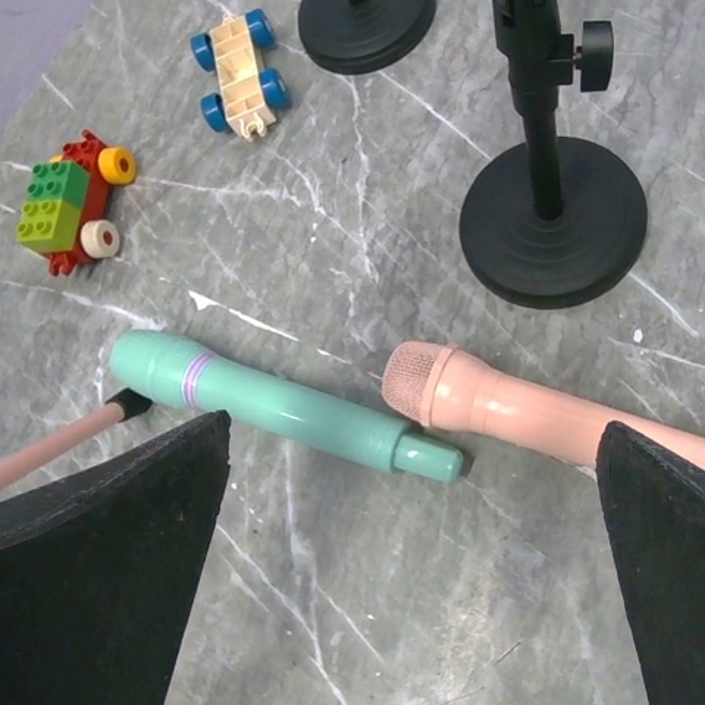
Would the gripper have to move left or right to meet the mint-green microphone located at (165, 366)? Left
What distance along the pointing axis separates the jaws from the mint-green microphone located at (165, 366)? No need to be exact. 16 cm
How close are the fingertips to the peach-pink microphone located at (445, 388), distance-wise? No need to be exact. 19 cm
